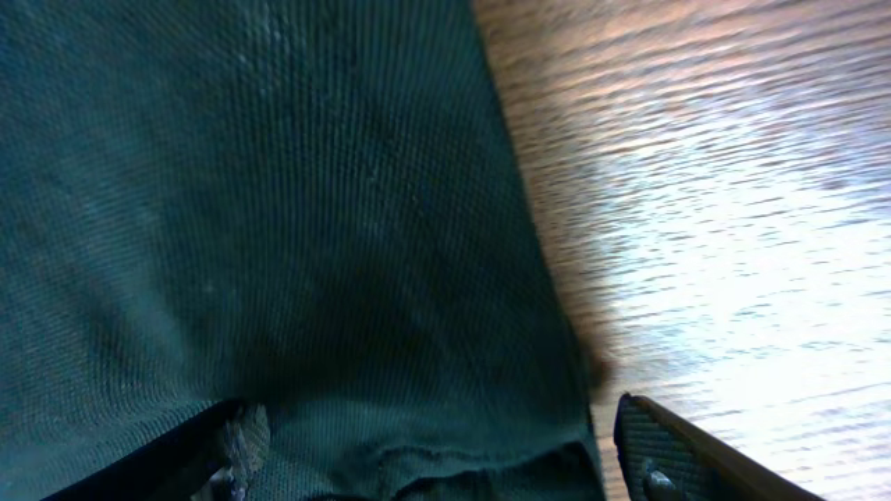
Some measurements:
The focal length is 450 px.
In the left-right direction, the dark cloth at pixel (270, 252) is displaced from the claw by 3.1 cm to the left.
